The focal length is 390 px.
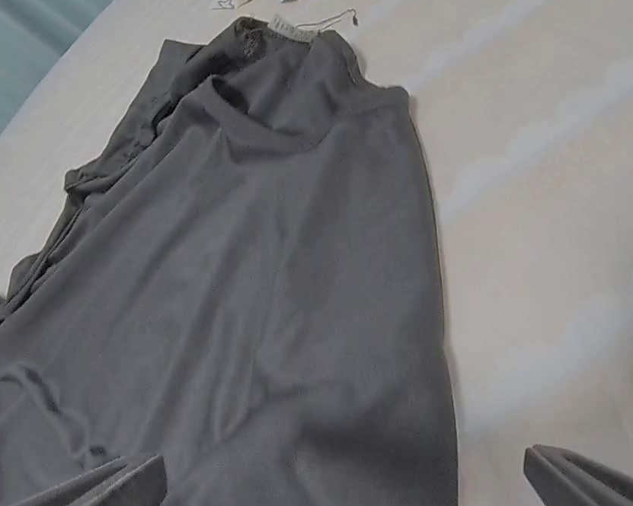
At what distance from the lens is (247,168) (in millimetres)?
230

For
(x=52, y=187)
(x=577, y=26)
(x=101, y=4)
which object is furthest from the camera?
(x=101, y=4)

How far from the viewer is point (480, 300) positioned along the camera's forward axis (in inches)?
5.40

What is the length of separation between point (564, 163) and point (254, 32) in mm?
218

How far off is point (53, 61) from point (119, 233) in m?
1.545

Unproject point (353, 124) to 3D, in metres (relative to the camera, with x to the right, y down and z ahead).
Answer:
(0.018, -0.066, 0.196)

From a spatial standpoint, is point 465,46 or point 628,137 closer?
point 628,137

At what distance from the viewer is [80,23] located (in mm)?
1285

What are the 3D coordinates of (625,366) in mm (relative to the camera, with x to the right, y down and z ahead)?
(98, 36, 101)

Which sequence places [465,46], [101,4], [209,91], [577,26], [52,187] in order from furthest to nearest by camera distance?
[101,4] → [52,187] → [209,91] → [465,46] → [577,26]

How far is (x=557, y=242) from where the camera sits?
12.9 centimetres

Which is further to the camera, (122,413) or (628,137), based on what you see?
(122,413)

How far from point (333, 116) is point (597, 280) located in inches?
5.96

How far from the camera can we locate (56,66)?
1.038 meters

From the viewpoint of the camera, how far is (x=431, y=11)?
0.709 feet

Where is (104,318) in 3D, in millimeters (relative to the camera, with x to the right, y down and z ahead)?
(-150, 46, 259)

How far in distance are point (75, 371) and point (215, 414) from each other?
0.507 ft

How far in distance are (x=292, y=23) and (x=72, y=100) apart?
1.799 ft

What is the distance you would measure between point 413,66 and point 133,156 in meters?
0.245

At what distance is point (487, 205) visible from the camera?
0.150m

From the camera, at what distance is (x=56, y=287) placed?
0.320 meters

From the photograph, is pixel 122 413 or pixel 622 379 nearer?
pixel 622 379

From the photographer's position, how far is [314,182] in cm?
19.6
